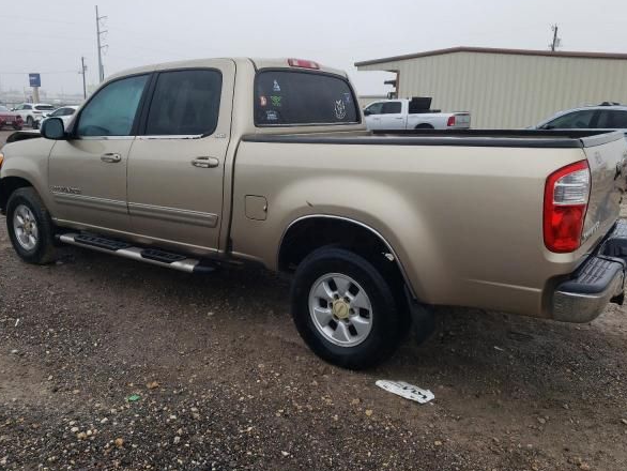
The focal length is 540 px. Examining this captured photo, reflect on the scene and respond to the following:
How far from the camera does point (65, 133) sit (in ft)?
15.4

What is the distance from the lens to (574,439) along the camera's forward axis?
9.06 ft

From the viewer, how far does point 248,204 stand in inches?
140

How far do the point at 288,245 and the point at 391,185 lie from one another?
94 centimetres

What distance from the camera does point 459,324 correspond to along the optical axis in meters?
4.17

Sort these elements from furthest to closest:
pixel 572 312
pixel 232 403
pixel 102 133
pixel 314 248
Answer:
pixel 102 133 → pixel 314 248 → pixel 232 403 → pixel 572 312

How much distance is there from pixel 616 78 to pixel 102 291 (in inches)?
799

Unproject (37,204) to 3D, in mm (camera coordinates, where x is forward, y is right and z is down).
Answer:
(5103, -2594, -288)

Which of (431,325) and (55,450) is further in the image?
(431,325)

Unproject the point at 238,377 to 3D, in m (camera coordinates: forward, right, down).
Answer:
(3.32, -0.46, 0.86)

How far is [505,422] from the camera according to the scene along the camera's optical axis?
291cm

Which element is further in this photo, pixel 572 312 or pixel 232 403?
pixel 232 403

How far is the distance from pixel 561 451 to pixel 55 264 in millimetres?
4757

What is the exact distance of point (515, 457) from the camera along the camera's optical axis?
2.61 meters

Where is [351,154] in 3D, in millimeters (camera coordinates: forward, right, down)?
(3064, 215, -458)

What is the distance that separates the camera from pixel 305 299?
343 cm

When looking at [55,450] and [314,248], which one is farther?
[314,248]

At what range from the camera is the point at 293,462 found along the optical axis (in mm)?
2541

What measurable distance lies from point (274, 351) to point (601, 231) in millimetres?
2153

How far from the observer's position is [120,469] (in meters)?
2.48

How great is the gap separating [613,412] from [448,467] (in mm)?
1132

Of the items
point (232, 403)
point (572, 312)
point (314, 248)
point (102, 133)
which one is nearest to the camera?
point (572, 312)

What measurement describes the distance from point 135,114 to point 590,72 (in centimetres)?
1987
